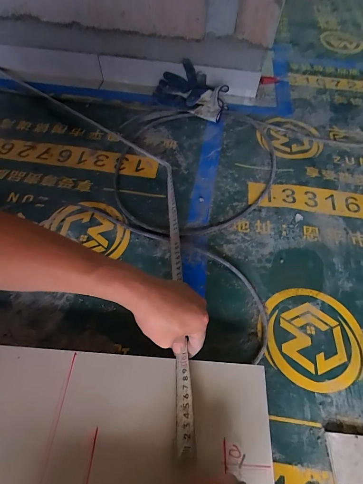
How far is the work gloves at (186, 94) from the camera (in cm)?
72.8
